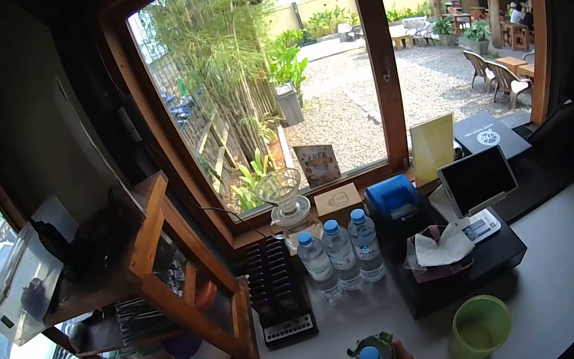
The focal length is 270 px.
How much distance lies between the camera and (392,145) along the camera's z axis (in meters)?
0.847

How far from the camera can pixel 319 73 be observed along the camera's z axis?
23.086 feet

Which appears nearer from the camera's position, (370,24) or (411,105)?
(370,24)

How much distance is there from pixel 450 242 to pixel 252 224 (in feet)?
1.932

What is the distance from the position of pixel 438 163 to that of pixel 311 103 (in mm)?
4629

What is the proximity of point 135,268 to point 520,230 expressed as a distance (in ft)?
3.099

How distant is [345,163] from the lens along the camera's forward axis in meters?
3.107

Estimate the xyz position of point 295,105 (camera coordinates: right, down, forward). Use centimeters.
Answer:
(10.9, -119.9, 425.0)

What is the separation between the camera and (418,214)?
1.929 feet

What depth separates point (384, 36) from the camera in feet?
2.097

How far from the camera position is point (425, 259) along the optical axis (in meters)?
0.490

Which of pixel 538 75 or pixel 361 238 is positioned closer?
pixel 361 238

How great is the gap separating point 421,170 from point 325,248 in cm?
37.3

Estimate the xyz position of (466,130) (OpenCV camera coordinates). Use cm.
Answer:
(71.7, -21.9, 90.8)

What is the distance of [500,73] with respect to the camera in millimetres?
2596

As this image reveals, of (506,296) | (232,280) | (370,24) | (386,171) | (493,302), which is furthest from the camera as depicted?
(386,171)

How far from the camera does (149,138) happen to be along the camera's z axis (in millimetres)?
639

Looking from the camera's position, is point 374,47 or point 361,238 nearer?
point 361,238

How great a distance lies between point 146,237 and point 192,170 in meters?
0.399

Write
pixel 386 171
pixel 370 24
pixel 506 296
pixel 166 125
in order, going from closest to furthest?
pixel 506 296
pixel 370 24
pixel 166 125
pixel 386 171

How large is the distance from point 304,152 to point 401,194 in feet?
1.386

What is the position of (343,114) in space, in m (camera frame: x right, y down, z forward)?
(0.892, -1.066, 4.236)

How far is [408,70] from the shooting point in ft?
16.313
